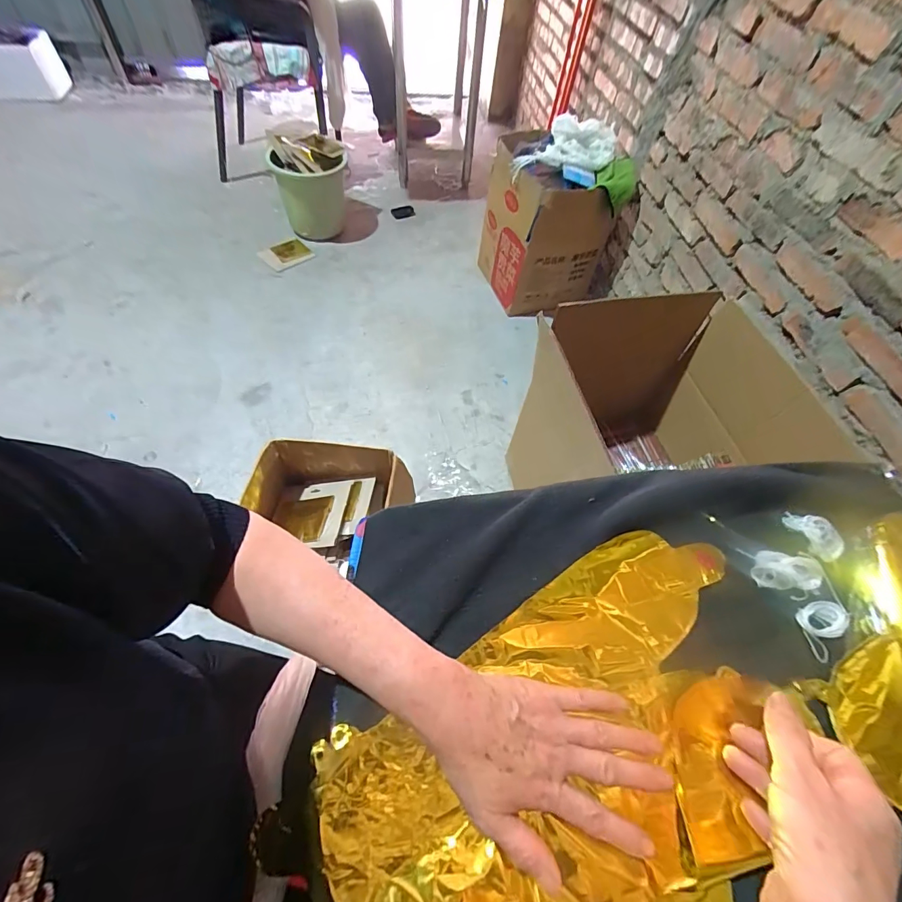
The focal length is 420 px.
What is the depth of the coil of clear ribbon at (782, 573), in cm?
39.6
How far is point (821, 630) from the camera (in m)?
0.38
